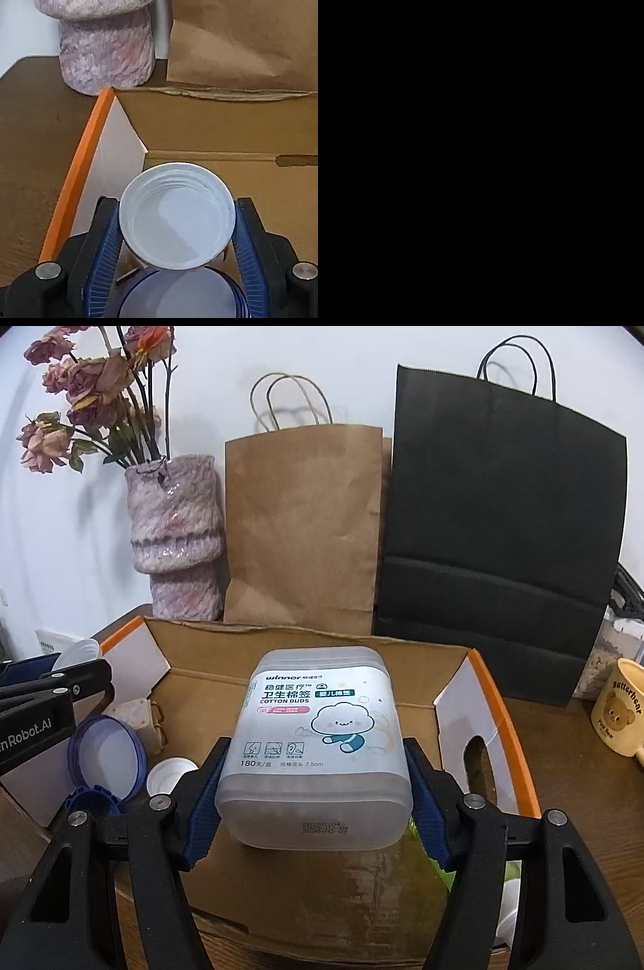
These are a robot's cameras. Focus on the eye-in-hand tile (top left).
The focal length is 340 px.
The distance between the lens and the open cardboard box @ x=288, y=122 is 24.7 centimeters.
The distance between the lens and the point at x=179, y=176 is 12.3 centimeters.
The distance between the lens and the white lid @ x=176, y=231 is 11.3 centimeters.
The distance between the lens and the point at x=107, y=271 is 9.3 centimeters.
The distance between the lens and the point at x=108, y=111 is 22.4 centimeters.
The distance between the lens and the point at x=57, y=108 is 34.3 centimeters.
